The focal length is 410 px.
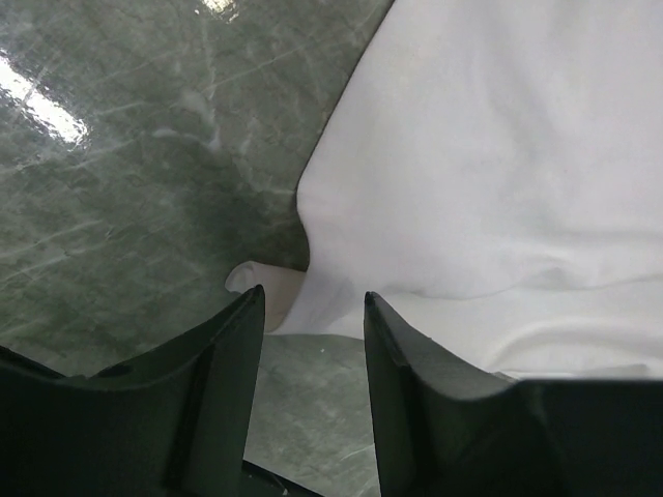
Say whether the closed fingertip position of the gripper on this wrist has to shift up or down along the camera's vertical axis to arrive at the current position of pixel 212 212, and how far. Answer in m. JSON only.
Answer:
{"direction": "up", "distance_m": 0.034}

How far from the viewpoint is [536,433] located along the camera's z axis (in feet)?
0.107

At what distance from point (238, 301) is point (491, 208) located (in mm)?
162

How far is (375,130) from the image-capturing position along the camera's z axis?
0.598ft

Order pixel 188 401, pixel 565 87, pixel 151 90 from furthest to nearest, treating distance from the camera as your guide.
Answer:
pixel 565 87, pixel 151 90, pixel 188 401

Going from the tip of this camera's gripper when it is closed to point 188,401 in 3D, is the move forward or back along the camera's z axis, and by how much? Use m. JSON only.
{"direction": "back", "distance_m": 0.077}

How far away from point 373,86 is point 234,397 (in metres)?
0.136

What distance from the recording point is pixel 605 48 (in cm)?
21.2

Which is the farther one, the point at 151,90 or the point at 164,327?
the point at 164,327

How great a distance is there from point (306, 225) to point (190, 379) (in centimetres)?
12.2

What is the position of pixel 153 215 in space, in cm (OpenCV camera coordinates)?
(-7.1, -1.4, 16.2)

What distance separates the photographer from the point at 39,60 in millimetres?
129

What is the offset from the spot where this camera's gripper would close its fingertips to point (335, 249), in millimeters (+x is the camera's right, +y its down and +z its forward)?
(8, -19, 49)

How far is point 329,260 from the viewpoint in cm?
19.8

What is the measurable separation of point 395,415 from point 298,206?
0.120 meters

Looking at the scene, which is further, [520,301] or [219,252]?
[520,301]

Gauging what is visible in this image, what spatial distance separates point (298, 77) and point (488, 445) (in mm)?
152

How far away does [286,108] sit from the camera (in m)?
0.164

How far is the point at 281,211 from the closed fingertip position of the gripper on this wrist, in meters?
0.051

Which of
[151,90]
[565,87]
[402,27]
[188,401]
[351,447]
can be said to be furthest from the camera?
[351,447]

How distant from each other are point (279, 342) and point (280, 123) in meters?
0.110

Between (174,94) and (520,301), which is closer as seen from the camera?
(174,94)

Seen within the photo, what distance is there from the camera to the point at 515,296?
27.0 cm

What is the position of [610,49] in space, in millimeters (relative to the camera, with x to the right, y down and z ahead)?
(149, -108, 213)

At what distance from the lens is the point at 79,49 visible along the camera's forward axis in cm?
13.2

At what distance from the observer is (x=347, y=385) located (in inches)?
9.63

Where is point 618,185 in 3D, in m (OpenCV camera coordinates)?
(0.187, -0.042, 0.259)
